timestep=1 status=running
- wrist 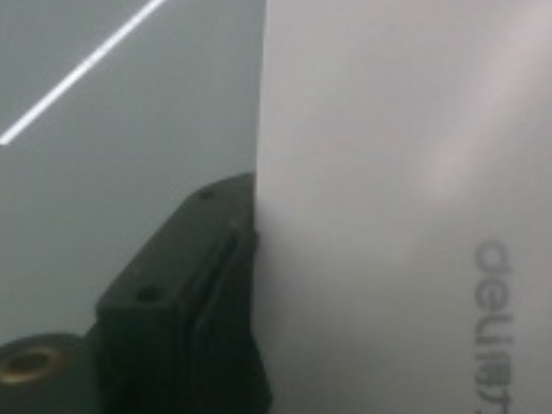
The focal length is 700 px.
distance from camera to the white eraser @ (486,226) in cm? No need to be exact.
8 cm
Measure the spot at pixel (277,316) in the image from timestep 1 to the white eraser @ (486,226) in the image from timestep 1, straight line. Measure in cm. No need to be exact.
3 cm
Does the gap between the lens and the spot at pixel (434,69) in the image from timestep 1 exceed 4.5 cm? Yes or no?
yes
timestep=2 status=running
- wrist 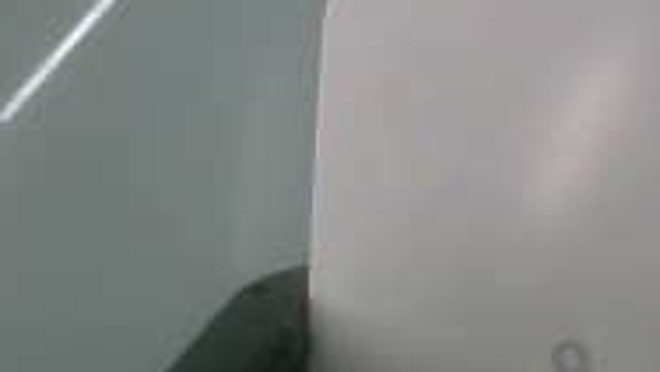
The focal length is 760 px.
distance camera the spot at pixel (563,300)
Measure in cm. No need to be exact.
8 cm
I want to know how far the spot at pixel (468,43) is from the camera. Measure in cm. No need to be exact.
9 cm
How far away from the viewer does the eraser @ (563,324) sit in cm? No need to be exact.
8 cm
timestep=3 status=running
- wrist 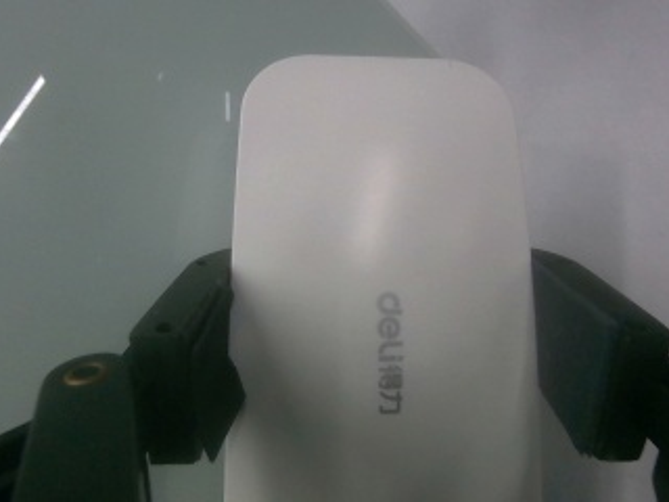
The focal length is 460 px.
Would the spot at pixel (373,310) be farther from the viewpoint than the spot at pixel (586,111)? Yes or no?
no
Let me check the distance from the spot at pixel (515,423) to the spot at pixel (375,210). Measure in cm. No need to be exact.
5 cm
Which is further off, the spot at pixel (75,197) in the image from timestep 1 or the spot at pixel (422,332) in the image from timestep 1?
the spot at pixel (75,197) in the image from timestep 1
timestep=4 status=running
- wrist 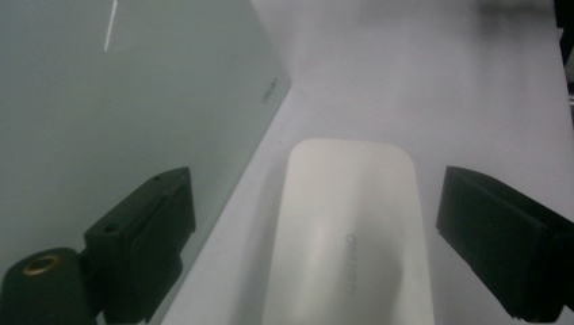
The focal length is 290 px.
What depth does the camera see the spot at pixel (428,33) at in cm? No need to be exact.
23 cm
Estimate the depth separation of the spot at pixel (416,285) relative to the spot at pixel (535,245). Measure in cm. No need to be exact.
5 cm
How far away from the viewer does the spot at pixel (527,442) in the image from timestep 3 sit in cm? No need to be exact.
8 cm
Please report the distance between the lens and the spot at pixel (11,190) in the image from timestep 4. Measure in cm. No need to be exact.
9 cm
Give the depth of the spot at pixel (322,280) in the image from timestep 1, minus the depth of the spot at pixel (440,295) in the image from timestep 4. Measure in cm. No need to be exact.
-5 cm
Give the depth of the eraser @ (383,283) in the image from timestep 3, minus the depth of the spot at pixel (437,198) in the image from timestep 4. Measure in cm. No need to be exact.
-8 cm
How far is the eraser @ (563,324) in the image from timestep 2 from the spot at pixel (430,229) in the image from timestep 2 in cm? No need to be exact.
2 cm
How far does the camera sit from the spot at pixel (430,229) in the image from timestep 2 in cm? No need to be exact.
8 cm
